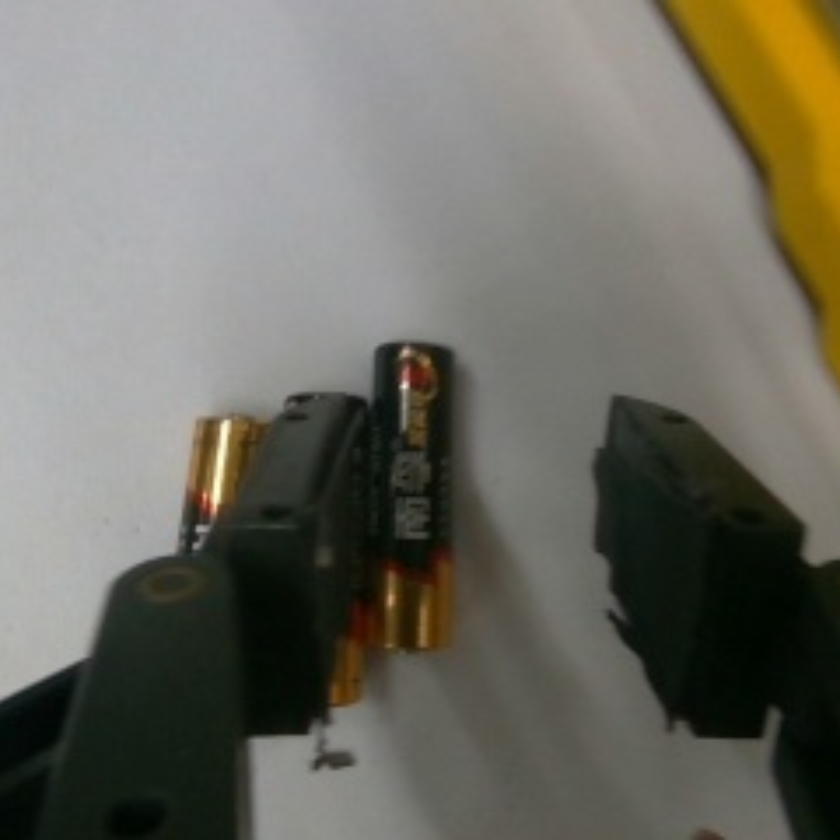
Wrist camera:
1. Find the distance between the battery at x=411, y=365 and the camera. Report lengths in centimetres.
About 11.3cm.
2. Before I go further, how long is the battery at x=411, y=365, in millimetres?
Probably 47mm.
